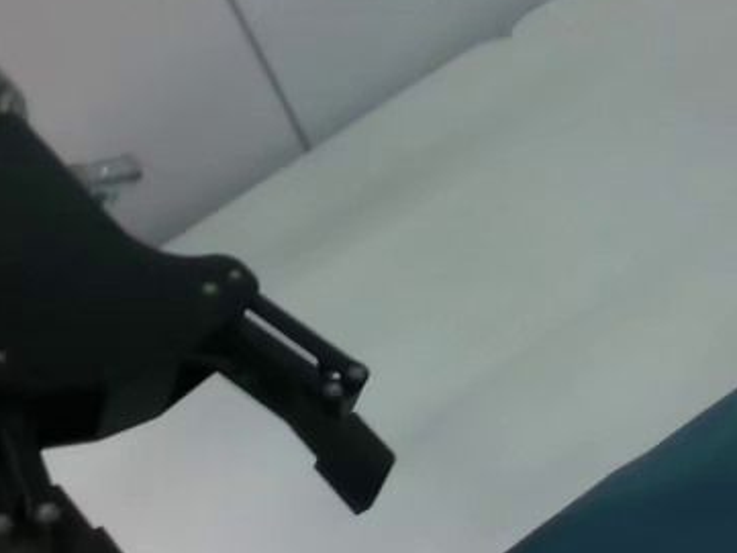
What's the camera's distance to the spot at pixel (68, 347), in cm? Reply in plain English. The image puts the spot at pixel (68, 347) at a depth of 29.7 cm.
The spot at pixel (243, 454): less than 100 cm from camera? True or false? True
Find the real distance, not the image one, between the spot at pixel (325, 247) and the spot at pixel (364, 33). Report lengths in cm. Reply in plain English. The real-world distance between the spot at pixel (325, 247) and the spot at pixel (364, 33) is approximately 20.3 cm.
